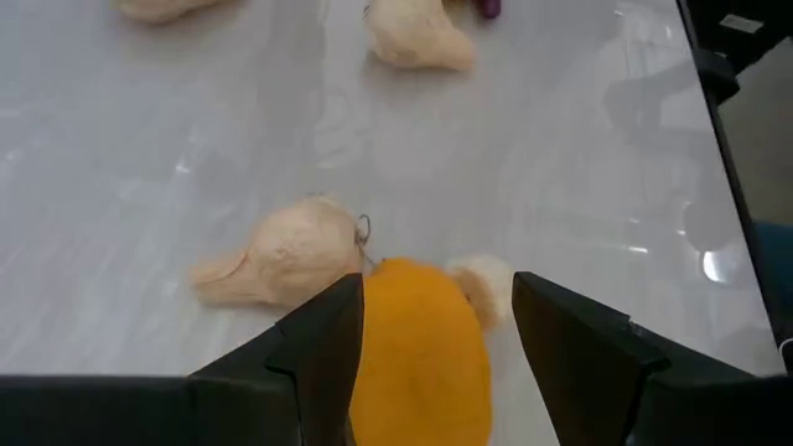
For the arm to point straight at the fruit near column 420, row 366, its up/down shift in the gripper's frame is 4 centimetres down.
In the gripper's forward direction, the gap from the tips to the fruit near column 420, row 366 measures 2 centimetres.
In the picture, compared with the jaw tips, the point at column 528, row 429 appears lower.
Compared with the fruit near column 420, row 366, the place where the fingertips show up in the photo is higher.
